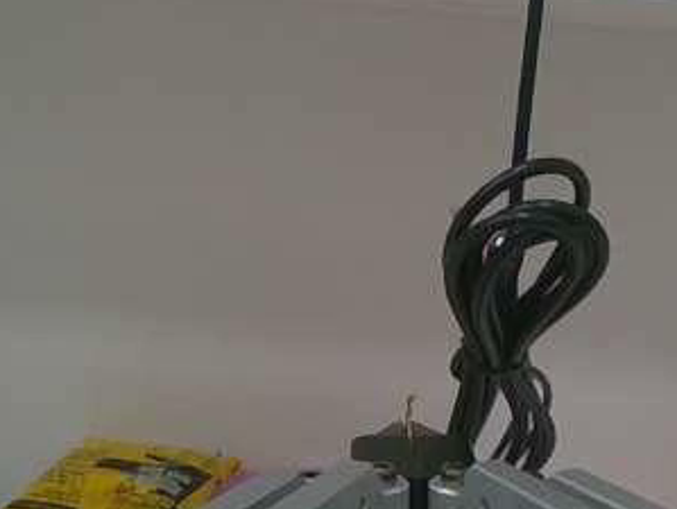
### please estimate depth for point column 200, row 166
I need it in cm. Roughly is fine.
48 centimetres

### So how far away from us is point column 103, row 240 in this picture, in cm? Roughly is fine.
49 centimetres

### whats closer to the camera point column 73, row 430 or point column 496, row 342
Point column 496, row 342

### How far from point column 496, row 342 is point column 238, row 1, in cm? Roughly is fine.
30 centimetres

